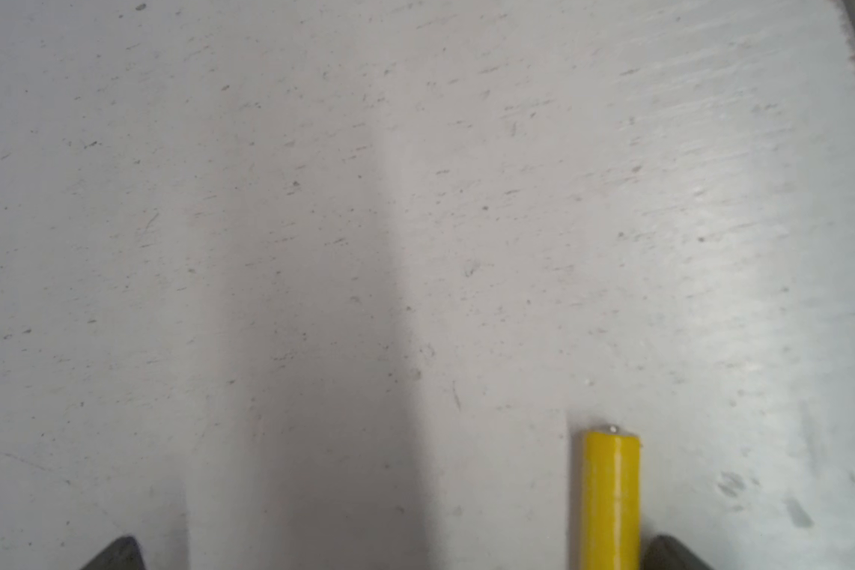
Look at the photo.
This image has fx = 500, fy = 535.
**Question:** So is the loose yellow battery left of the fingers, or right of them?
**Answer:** right

